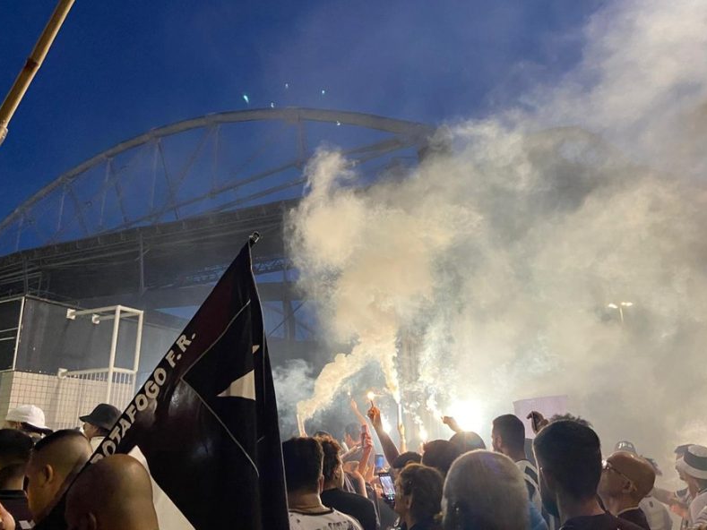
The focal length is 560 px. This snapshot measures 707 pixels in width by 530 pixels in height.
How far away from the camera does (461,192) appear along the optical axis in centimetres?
1506

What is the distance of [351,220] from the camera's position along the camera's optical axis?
46.5 ft

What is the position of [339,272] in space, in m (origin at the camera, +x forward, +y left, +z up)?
(14.71, 0.38, -0.20)

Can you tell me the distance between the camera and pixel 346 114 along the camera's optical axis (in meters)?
25.1

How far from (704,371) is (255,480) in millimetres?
17045

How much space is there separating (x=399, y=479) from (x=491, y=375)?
14.7m

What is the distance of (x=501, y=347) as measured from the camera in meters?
17.0

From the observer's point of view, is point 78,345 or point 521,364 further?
point 521,364

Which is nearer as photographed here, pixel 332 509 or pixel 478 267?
pixel 332 509

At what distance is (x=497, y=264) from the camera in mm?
16104

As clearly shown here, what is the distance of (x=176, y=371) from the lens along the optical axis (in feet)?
6.89

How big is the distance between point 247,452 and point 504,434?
3.06 metres

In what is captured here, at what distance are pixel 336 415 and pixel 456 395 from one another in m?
5.90

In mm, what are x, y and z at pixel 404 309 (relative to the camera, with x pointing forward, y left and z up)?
(13802, -1263, -1095)

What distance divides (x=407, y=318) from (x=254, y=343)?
1191 cm

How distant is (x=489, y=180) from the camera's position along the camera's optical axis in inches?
605

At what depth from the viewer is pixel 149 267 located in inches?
941

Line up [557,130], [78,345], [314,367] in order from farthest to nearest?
[314,367] > [557,130] > [78,345]

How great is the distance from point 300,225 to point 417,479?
15519 mm

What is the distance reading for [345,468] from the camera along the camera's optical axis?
19.5 feet

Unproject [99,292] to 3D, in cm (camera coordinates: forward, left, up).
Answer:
(2617, 1186, -127)

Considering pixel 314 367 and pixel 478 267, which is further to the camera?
pixel 314 367

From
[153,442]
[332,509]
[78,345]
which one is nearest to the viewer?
[153,442]
